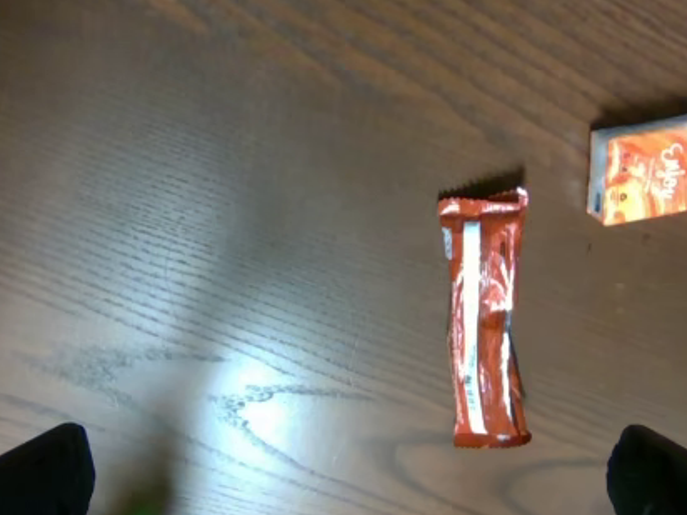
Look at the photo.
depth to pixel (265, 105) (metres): 0.297
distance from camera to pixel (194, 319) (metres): 0.336
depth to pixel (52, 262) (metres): 0.315
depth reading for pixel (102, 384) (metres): 0.344
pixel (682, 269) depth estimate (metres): 0.356
